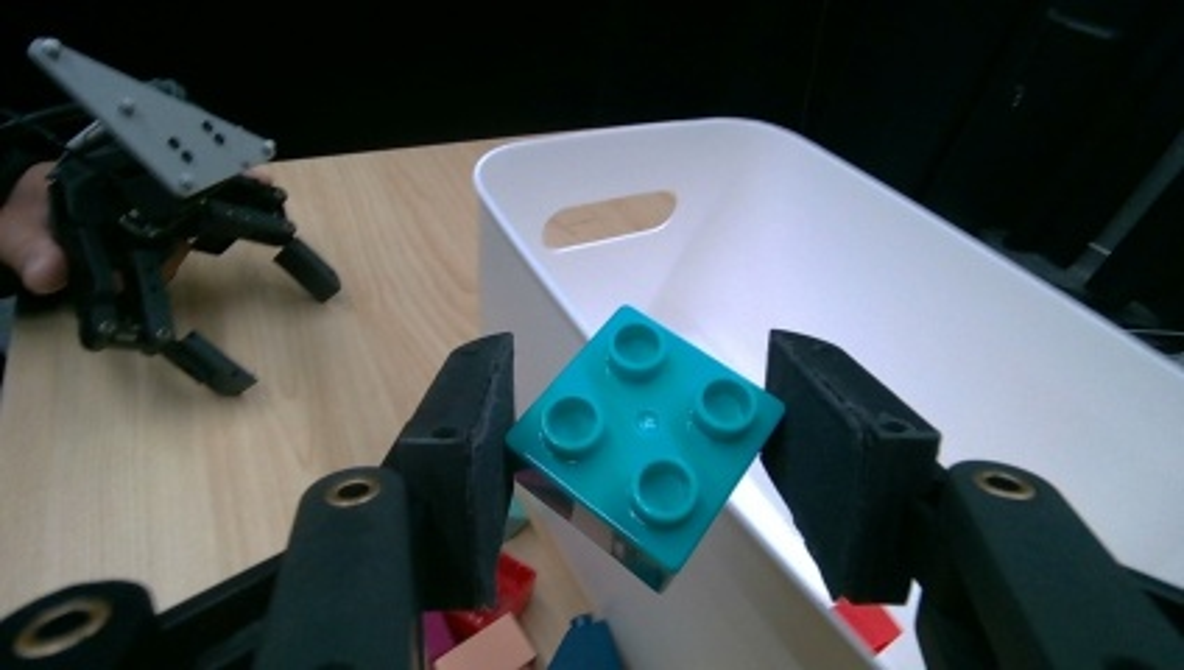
Looking at the teal four-stud brick, how wide is it?
A: 3.1 cm
B: 2.0 cm
C: 4.6 cm
A
What's the depth of the teal four-stud brick in this frame?
A: 18.0 cm
B: 9.0 cm
B
